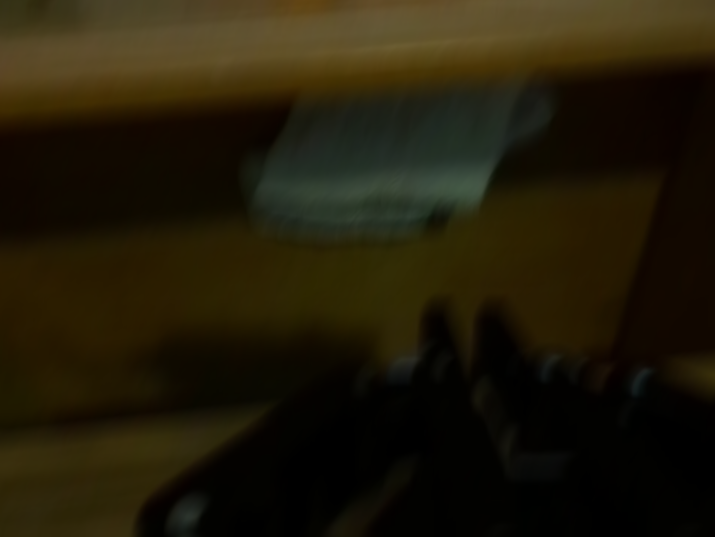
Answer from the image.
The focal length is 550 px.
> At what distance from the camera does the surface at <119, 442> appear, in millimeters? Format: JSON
{"result_mm": 232}
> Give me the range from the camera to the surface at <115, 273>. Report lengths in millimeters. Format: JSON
{"result_mm": 372}
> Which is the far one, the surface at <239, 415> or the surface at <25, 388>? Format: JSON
{"result": "surface at <25, 388>"}
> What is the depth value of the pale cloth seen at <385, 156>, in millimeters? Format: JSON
{"result_mm": 305}
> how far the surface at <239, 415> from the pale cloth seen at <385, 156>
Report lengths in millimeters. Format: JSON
{"result_mm": 158}
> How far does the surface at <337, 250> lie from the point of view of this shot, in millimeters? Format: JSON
{"result_mm": 378}
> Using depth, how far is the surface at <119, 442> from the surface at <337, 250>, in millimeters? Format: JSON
{"result_mm": 190}
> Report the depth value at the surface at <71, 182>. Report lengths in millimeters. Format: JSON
{"result_mm": 333}
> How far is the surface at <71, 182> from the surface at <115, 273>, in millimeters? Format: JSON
{"result_mm": 69}
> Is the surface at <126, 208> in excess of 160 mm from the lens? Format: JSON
{"result": true}
